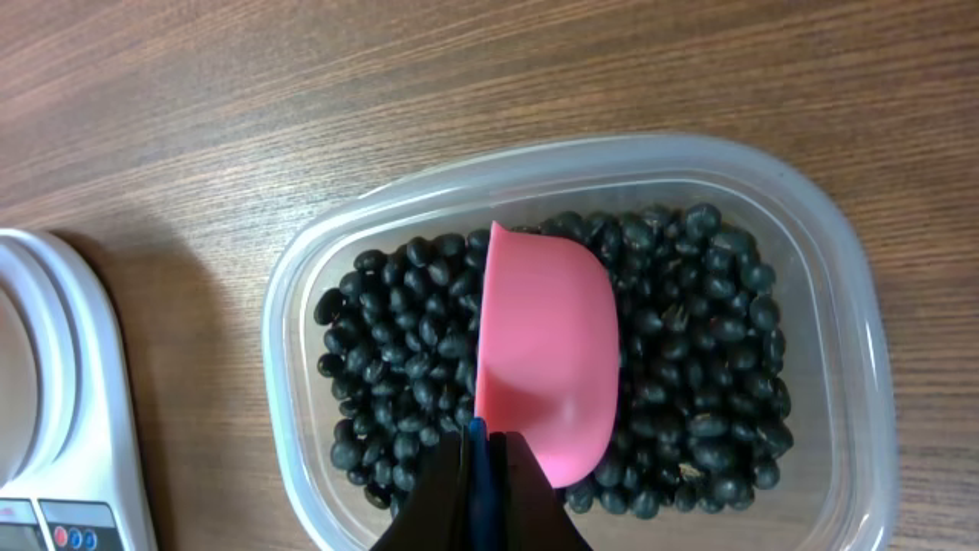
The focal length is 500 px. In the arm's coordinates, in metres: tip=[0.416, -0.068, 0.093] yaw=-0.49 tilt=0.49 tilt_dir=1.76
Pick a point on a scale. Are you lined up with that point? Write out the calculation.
Scale: pixel (61, 414)
Going straight down, the gripper lands at: (516, 417)
Error right in the picture ≈ -0.262 m
Error up in the picture ≈ -0.048 m
Picture right, in the arm's axes = (cos(yaw), sin(yaw)) = (cos(-0.49), sin(-0.49)) = (0.882, -0.471)
Picture up, in the arm's axes = (-sin(yaw), cos(yaw)) = (0.471, 0.882)
Move = error right · picture right + error up · picture up = -0.262 · (0.882, -0.471) + (-0.048) · (0.471, 0.882) = (-0.254, 0.081) m
New position = tip + move = (0.416, -0.068) + (-0.254, 0.081) = (0.162, 0.013) m
Length of the move = √((-0.254)² + 0.081²) = 0.267 m
Lined up (within 0.02 m)? 0.267 ≥ 0.02, so no
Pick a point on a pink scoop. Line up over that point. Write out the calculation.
Pink scoop: pixel (549, 360)
Going straight down, the gripper lands at: (516, 417)
Error right in the picture ≈ 0.007 m
Error up in the picture ≈ 0.013 m
Picture right, in the arm's axes = (cos(yaw), sin(yaw)) = (cos(-0.49), sin(-0.49)) = (0.882, -0.471)
Picture up, in the arm's axes = (-sin(yaw), cos(yaw)) = (0.471, 0.882)
Move = error right · picture right + error up · picture up = 0.007 · (0.882, -0.471) + 0.013 · (0.471, 0.882) = (0.012, 0.008) m
New position = tip + move = (0.416, -0.068) + (0.012, 0.008) = (0.428, -0.060) m
Length of the move = √(0.012² + 0.008²) = 0.014 m
Lined up before the move (within 0.02 m)? 0.014 < 0.02, so yes
